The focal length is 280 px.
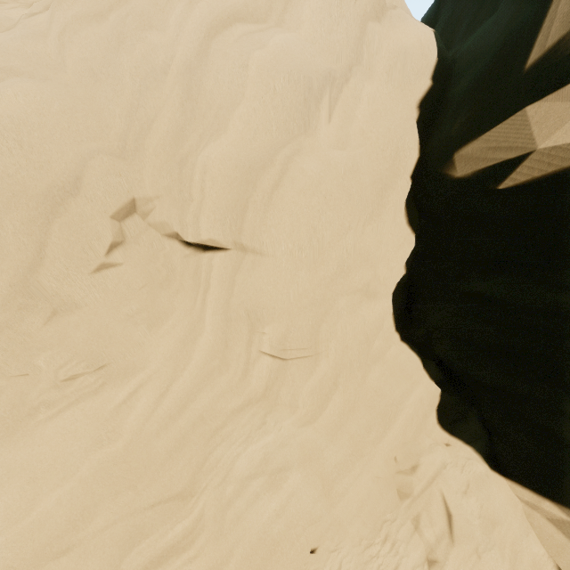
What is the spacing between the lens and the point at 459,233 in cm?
746

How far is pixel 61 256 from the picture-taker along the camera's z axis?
5.80 meters

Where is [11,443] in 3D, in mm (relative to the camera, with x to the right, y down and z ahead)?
(-5630, 3268, 5859)

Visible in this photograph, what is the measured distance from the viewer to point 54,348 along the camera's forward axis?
20.2 ft

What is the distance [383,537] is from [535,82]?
11907 millimetres

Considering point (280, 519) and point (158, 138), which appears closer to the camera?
point (158, 138)

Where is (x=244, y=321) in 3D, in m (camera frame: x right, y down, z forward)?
(-0.98, 0.87, 6.89)

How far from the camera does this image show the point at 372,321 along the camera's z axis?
713cm

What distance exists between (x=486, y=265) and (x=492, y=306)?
1.08 meters

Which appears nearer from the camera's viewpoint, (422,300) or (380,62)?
(380,62)

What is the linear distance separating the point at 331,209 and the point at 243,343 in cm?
390

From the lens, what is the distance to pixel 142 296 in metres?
7.32

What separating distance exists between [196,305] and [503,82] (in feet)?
25.7

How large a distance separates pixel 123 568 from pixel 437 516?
334 inches

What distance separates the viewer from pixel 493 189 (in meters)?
5.34

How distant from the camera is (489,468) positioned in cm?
891

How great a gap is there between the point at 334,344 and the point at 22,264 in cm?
671

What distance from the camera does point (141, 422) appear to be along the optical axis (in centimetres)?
701

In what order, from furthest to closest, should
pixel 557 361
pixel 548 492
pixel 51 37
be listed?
pixel 548 492
pixel 557 361
pixel 51 37

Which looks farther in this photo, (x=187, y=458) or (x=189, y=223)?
(x=187, y=458)

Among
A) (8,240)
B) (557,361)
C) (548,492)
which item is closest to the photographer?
(8,240)

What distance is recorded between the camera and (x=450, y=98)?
6.54 meters

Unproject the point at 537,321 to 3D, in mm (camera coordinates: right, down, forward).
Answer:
(5849, 856, 6602)
